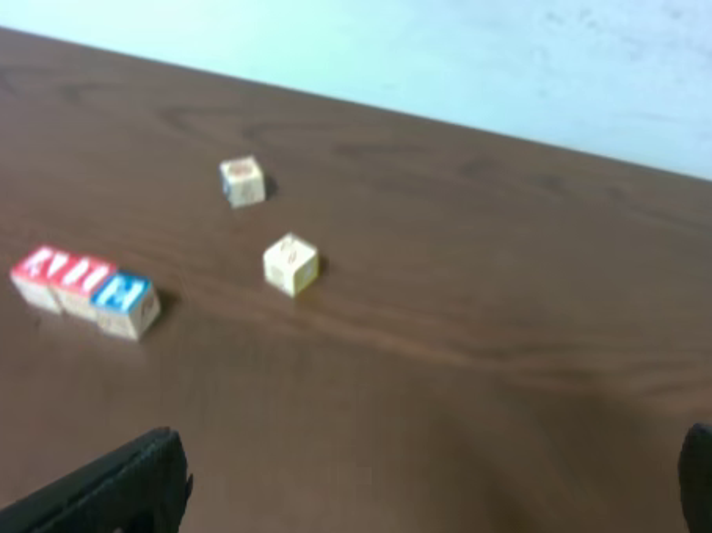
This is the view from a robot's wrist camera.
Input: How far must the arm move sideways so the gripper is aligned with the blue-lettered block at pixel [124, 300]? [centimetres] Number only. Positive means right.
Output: -20.3
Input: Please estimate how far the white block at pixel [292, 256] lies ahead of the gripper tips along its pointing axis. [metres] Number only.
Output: 0.290
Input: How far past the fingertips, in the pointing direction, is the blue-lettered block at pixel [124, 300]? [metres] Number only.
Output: 0.230
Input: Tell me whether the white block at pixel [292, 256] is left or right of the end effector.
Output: left
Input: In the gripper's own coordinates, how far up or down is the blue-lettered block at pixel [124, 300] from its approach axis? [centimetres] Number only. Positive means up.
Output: -8.2
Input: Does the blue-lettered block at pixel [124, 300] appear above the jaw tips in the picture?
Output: yes
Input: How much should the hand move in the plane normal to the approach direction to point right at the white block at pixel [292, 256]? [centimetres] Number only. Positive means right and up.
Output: [-10.3, -7.4]
